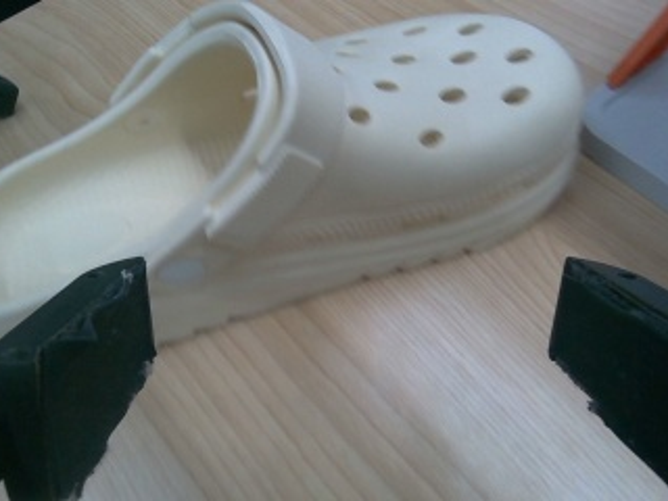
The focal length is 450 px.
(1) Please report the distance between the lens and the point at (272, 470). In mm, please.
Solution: It's about 168 mm away.
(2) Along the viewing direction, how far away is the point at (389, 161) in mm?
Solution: 166 mm.
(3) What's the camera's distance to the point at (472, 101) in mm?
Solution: Roughly 183 mm.
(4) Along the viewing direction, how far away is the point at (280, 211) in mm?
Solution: It's about 158 mm away.
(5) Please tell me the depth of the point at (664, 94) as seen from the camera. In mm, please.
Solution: Roughly 231 mm.
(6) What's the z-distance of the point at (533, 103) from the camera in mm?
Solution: Around 183 mm.
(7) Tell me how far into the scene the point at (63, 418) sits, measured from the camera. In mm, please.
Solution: 60 mm from the camera.
